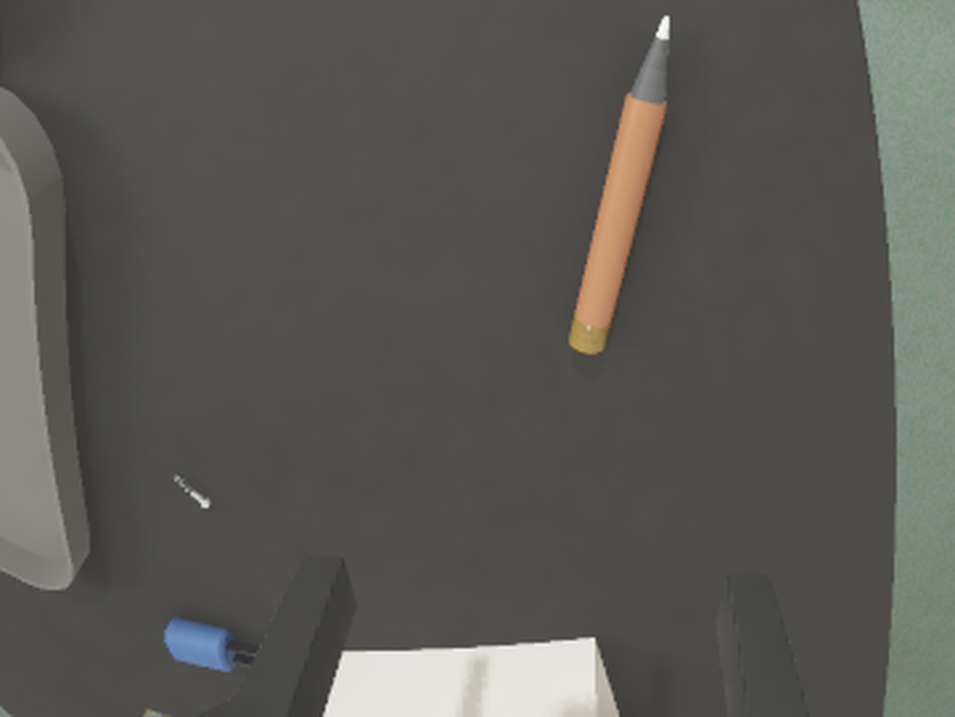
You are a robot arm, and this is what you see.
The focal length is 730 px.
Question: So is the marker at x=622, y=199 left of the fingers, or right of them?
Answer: right

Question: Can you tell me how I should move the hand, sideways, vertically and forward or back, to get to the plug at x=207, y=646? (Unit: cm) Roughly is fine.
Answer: 19 cm left, then 19 cm down, then 10 cm forward

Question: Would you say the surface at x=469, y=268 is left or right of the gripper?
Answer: left

